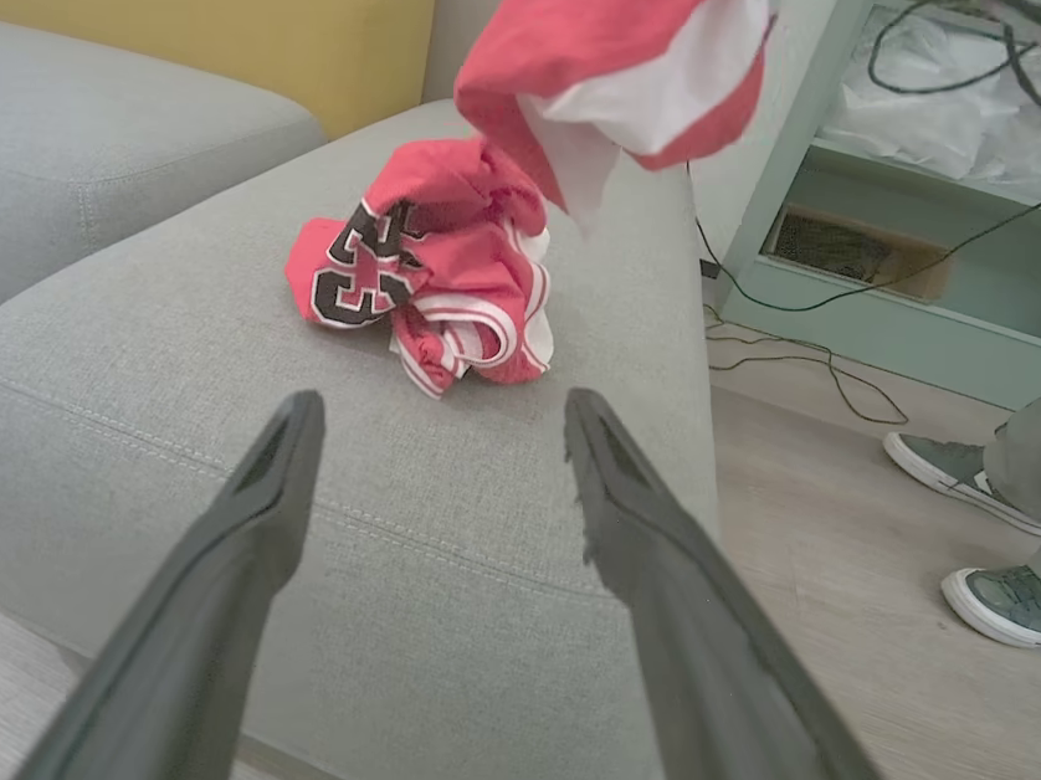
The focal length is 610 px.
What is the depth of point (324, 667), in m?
0.360
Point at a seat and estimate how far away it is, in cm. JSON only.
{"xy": [165, 403], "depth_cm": 38.1}
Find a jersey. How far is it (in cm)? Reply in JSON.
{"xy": [414, 267], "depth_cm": 37.8}
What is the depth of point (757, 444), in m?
1.038
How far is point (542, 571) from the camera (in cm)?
33.5
